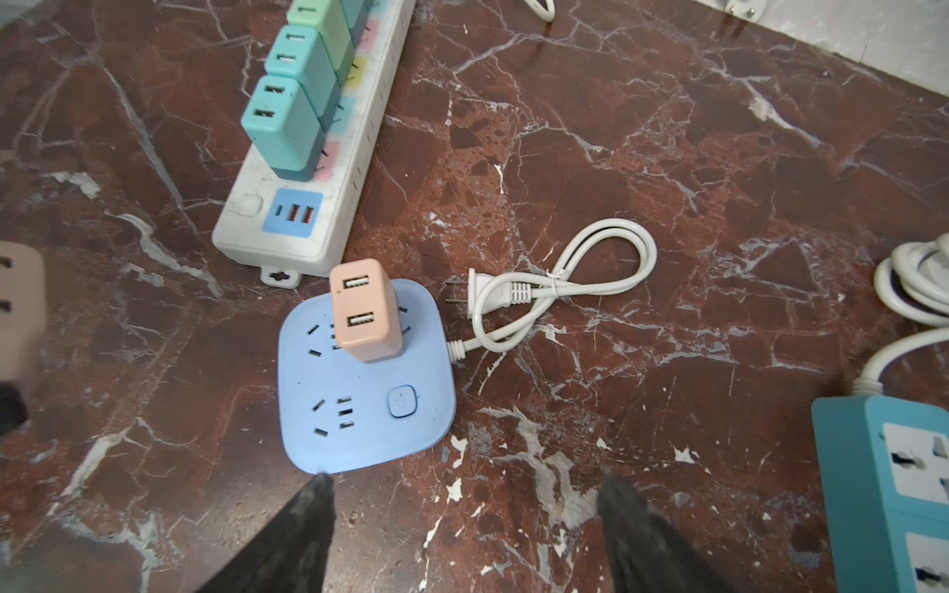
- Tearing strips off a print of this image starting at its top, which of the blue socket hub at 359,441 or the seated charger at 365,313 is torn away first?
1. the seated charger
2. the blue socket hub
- 1.
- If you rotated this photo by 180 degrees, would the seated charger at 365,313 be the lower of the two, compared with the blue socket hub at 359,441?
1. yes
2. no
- 1.
